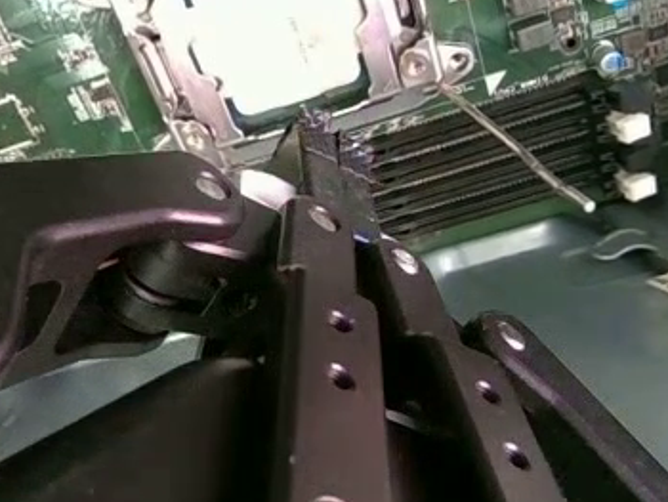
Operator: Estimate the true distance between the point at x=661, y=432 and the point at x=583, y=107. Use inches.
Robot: 3.8 inches
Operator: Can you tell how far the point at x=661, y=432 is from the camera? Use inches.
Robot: 7.3 inches
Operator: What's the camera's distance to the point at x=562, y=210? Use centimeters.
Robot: 25.6 centimeters
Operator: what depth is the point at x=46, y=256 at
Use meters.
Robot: 0.084 meters
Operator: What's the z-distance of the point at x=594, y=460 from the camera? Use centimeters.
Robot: 10.3 centimeters
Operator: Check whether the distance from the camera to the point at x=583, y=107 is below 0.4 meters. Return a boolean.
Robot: true
